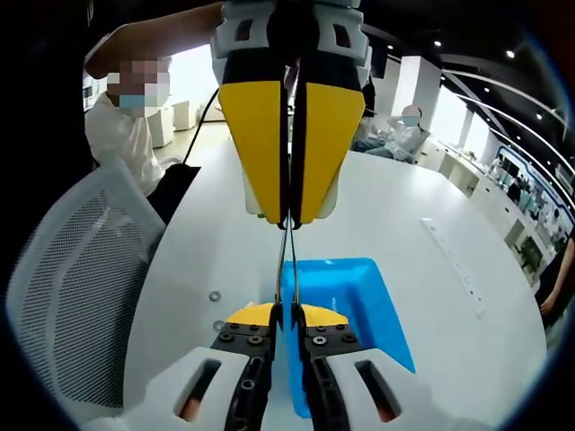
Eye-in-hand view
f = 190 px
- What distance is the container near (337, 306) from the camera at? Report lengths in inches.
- about 8.7in
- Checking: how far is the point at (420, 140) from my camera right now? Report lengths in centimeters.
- about 161.5cm
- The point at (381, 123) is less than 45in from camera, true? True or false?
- false
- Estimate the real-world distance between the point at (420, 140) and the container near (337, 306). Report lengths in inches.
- about 86.6in
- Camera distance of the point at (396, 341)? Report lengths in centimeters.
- about 14.8cm
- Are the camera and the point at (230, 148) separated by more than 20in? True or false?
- true
